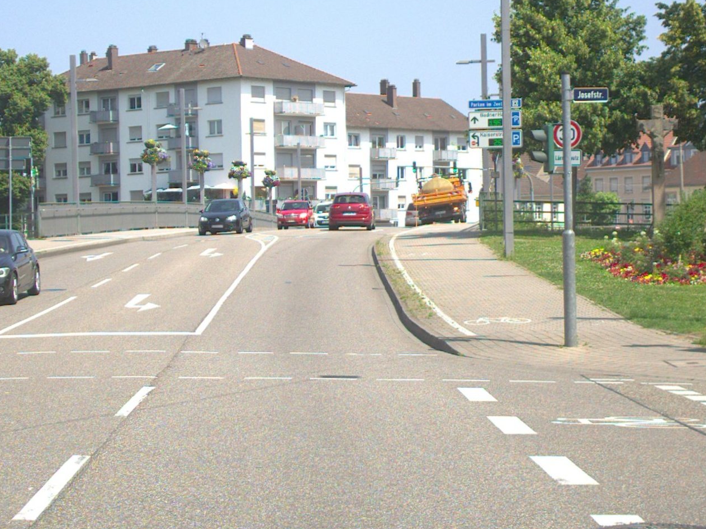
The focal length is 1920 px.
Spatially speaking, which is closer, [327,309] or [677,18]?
[327,309]

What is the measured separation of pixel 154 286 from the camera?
40.8 metres

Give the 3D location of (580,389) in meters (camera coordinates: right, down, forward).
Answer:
(2.36, 1.29, 19.97)

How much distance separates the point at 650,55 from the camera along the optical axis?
60.0 m

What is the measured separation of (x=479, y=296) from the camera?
116ft

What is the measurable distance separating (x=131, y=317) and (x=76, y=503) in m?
21.1

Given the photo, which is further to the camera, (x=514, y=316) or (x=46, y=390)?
(x=514, y=316)

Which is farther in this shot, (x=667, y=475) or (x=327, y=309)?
(x=327, y=309)

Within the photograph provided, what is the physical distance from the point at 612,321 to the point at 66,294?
1497 cm

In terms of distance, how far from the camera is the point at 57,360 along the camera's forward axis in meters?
23.7

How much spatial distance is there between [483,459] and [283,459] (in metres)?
1.41

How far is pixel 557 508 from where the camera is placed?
36.7 ft

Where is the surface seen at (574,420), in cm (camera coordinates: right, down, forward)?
(190, 134, 1651)

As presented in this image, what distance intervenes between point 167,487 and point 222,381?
8.39 metres

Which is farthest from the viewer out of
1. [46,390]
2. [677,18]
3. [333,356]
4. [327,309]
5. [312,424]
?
[677,18]

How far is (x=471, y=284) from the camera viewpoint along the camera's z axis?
3929 centimetres

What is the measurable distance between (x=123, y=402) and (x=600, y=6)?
43.5 m

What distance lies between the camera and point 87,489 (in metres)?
11.9

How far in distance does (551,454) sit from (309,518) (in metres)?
3.77

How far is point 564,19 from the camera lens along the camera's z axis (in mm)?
58609

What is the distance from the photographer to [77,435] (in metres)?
15.0

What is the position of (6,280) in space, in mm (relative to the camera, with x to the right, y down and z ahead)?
(-6637, 304, 36539)

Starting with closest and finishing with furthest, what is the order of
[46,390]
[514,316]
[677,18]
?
[46,390], [514,316], [677,18]
